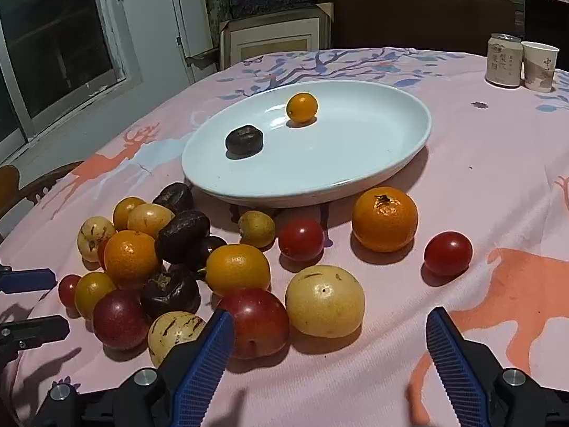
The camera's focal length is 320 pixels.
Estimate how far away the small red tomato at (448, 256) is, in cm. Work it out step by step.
Real span ≈ 2.7 cm
Opposite edges: (448, 231), (448, 276)
Span in the image = 276 − 231 = 45 px
Distance = focal length × real span / span in the image = 320 × 2.7 / 45 = 19.2 cm
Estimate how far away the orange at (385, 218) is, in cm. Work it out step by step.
Real span ≈ 4.3 cm
Opposite edges: (385, 186), (385, 252)
Span in the image = 252 − 186 = 66 px
Distance = focal length × real span / span in the image = 320 × 4.3 / 66 = 20.8 cm
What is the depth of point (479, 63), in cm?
57.2
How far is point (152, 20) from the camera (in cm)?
113.7
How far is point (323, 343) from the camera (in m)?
0.171
